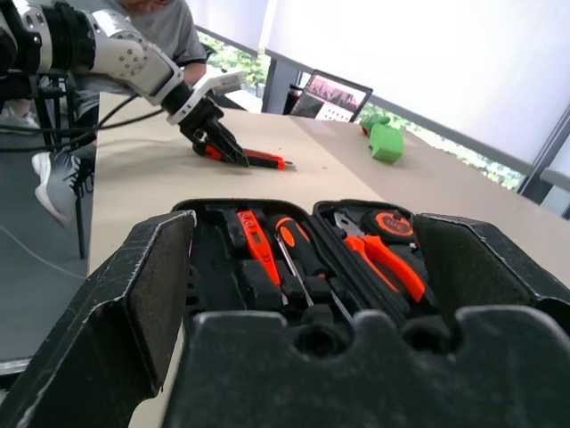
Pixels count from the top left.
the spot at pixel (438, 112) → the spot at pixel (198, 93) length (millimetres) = 676
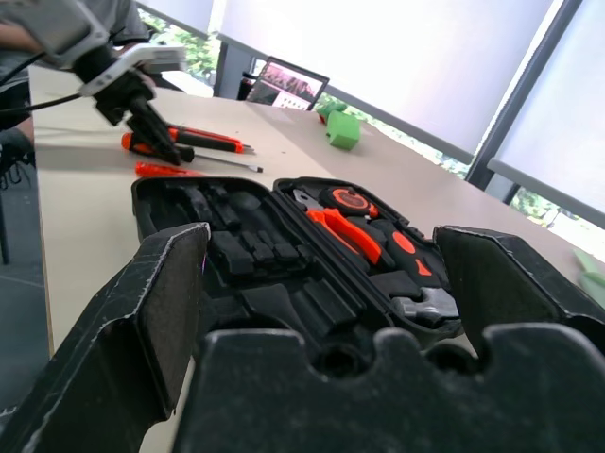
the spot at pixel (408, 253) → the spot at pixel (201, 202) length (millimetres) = 210
